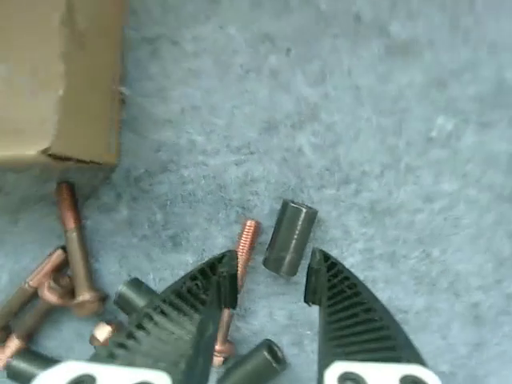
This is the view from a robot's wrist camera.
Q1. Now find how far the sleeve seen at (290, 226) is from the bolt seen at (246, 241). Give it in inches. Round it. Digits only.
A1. 1

